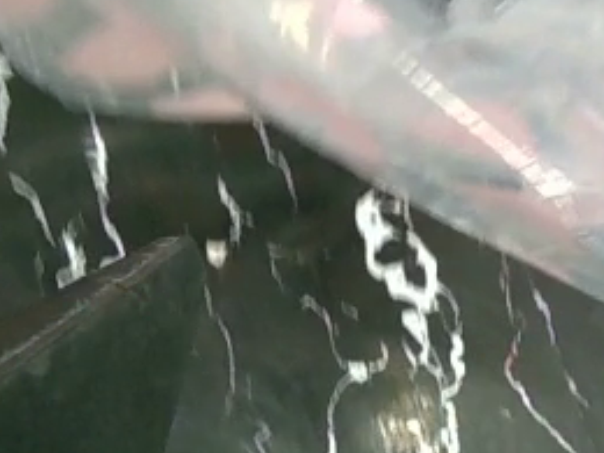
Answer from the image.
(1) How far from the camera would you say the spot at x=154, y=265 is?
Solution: 5.3 inches
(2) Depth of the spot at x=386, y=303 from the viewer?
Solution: 11.9 inches
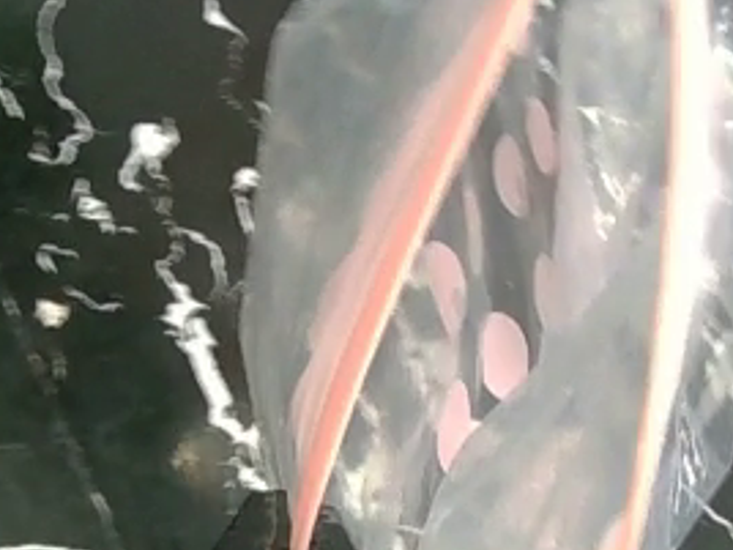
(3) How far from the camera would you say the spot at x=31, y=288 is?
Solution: 9.9 inches
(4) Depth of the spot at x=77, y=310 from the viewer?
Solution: 10.2 inches
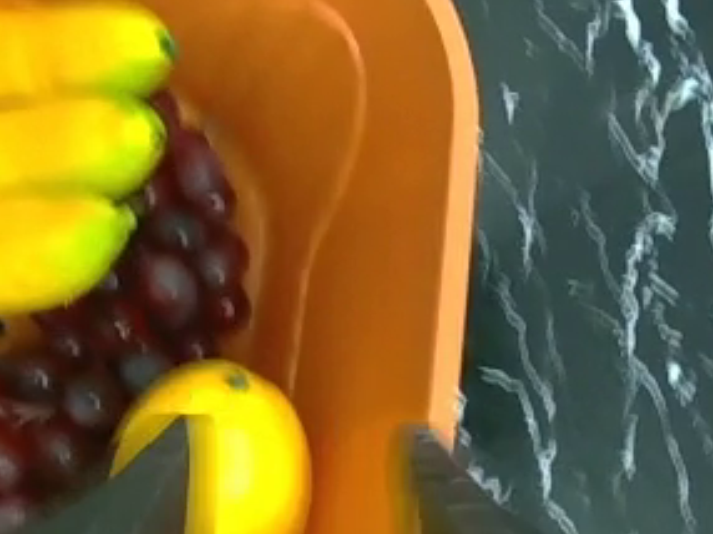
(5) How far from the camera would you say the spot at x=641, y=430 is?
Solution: 19.3 inches
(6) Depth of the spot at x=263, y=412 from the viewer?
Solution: 11.3 inches
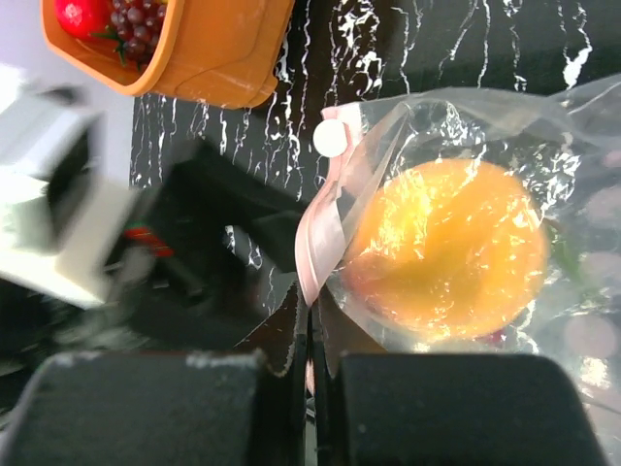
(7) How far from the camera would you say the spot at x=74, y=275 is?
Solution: 5.7 inches
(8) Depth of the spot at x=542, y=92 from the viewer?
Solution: 12.0 inches
